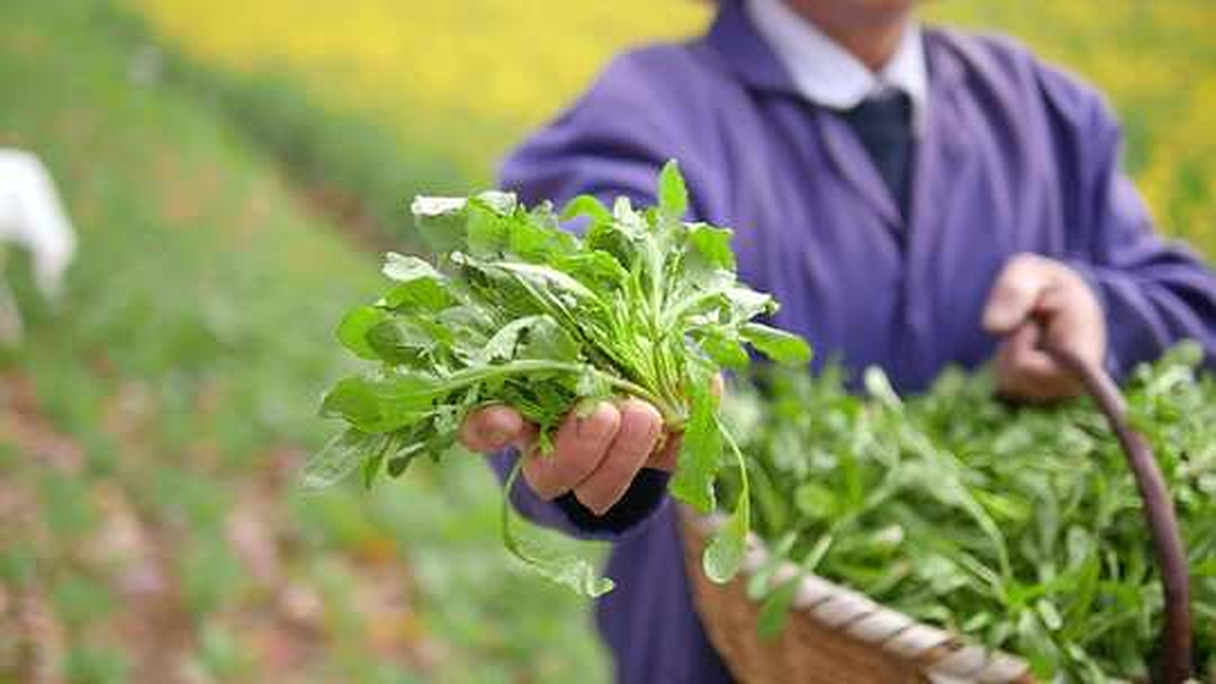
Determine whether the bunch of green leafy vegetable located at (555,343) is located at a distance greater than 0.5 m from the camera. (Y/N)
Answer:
Y
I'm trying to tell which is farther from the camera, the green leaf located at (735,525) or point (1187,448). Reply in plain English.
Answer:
Point (1187,448).
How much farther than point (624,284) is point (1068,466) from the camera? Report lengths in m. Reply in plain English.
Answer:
It's 0.30 m farther away.
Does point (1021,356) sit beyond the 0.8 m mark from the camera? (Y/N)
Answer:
Y
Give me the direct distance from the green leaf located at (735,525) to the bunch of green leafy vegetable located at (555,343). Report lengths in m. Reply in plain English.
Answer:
~0.15 m
